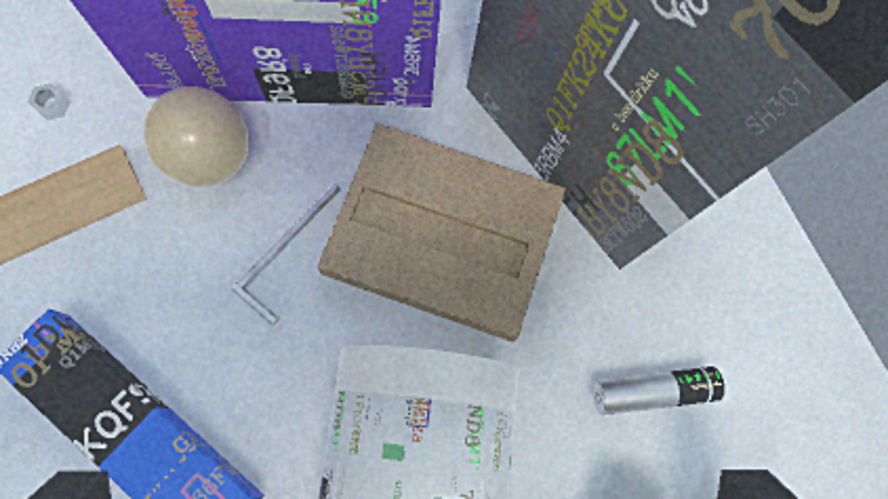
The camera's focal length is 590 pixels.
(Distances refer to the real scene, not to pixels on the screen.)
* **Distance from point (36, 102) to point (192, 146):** 9.3 cm
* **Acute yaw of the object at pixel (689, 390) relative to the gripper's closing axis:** 7°
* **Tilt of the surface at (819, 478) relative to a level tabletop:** 0°
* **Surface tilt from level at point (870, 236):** 90°
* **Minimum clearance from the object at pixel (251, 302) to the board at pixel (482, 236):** 0.6 cm
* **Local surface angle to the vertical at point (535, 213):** 90°
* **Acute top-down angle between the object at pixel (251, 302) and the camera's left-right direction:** 50°
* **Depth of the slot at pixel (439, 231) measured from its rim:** 0.4 cm
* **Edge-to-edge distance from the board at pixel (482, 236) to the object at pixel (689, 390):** 3.6 cm
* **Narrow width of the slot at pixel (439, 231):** 1.6 cm
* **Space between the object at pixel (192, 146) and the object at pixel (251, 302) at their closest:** 3.1 cm
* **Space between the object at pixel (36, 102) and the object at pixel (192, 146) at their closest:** 5.1 cm
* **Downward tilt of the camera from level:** 73°
